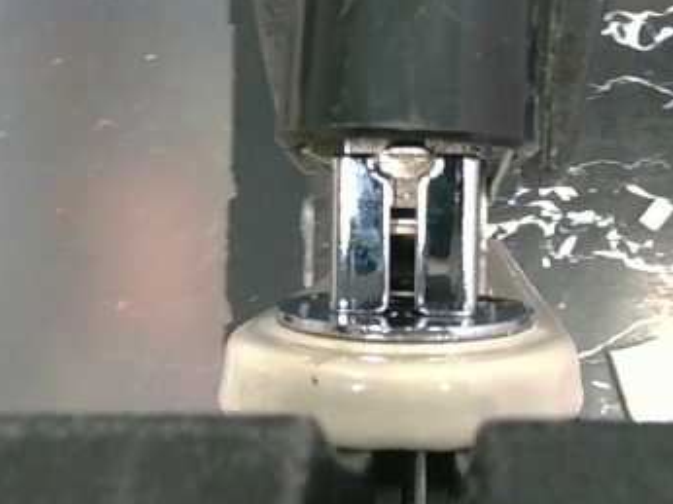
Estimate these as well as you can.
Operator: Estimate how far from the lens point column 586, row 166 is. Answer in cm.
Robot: 45.6 centimetres
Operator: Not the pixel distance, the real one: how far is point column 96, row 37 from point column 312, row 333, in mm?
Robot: 529 millimetres
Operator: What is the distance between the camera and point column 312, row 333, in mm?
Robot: 86 millimetres
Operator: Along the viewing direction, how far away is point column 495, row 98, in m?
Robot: 0.079 metres
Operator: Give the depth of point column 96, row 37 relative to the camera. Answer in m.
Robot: 0.560 metres
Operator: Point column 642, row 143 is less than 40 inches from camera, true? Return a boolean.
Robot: true
